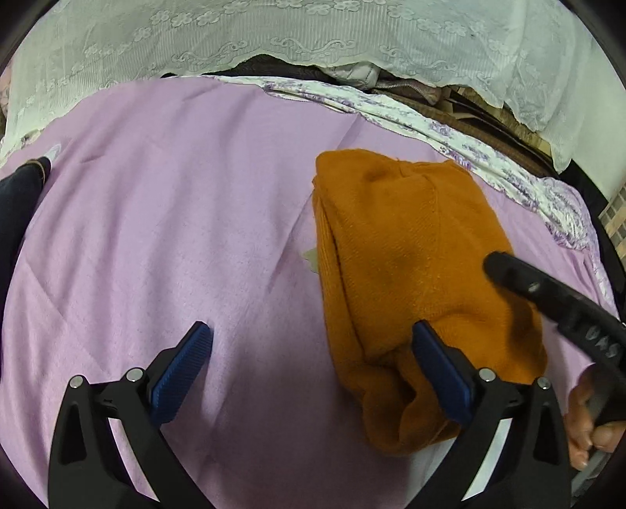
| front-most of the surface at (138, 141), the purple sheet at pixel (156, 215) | The purple sheet at pixel (156, 215). |
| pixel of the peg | No peg visible. |
